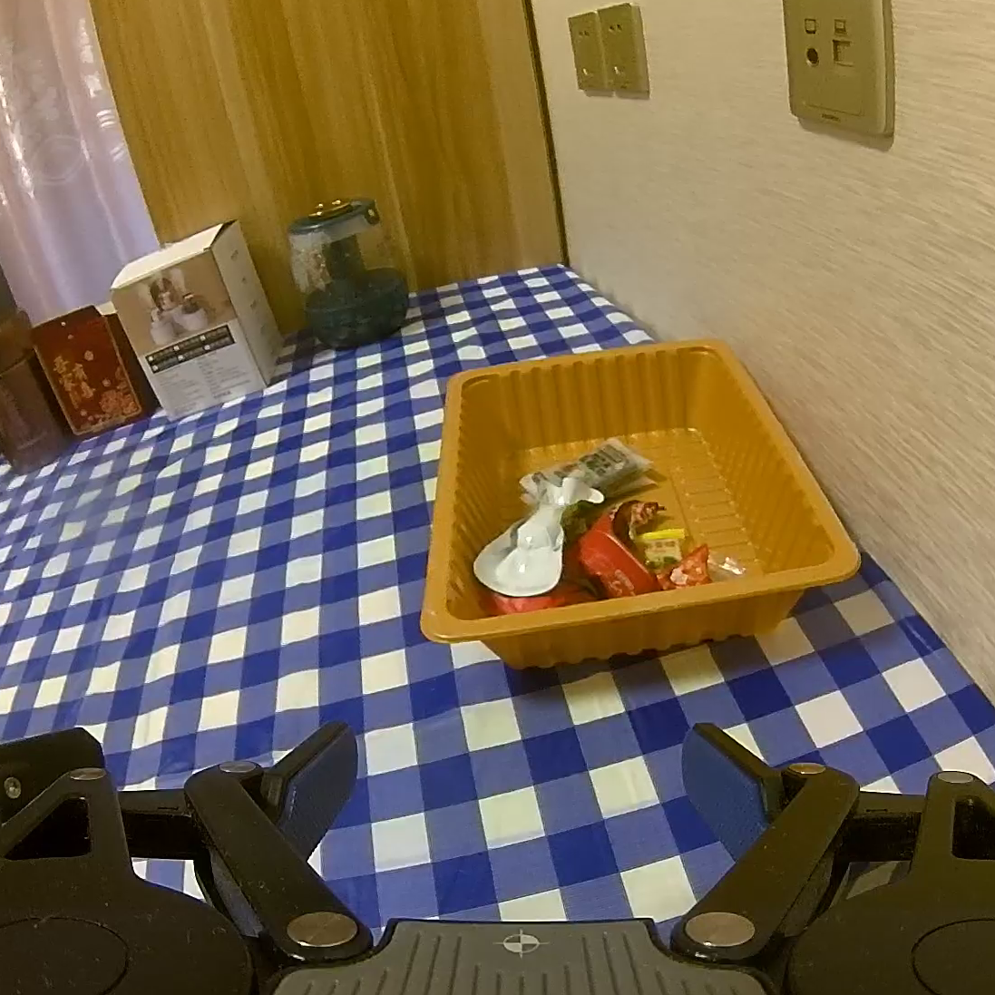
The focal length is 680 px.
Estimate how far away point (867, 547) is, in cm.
39.6
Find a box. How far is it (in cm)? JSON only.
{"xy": [191, 306], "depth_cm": 63.4}
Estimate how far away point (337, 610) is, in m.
0.434
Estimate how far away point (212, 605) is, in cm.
46.2
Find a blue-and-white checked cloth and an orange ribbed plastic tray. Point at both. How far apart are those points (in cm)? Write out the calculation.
Blue-and-white checked cloth: pixel (201, 588), depth ≈ 47.8 cm
Orange ribbed plastic tray: pixel (685, 404), depth ≈ 50.8 cm
Gap in the image plane ≈ 39.8 cm
Depth gap = 50.8 - 47.8 = 3.0 cm
Total distance = sqrt(gap in the image plane^2 + depth gap^2) = sqrt(39.8^2 + 3.0^2) = 39.9 cm
